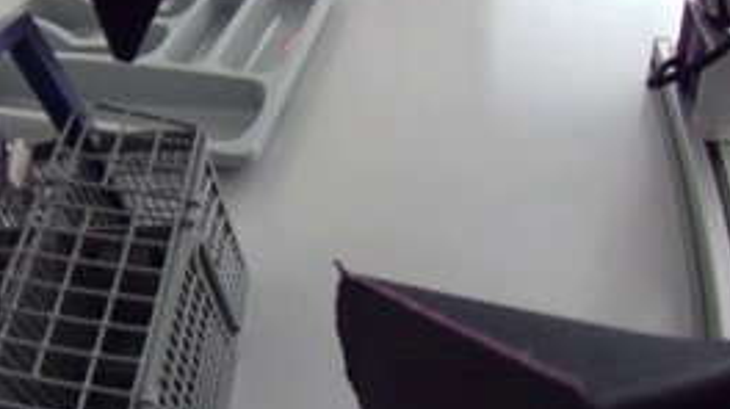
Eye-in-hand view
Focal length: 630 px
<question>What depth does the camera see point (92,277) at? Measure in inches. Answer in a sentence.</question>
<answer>From the lens, point (92,277) is about 10 in away.</answer>
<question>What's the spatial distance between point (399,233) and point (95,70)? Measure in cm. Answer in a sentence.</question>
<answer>The 3D distance between point (399,233) and point (95,70) comes to 31 cm.</answer>
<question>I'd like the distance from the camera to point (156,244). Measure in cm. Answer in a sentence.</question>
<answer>The estimated depth of point (156,244) from the camera is 26 cm.</answer>
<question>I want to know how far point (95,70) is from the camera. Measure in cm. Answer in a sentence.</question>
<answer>Point (95,70) sits 51 cm from the camera.</answer>
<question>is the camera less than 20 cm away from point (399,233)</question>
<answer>no</answer>
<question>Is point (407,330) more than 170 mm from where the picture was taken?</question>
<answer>no</answer>
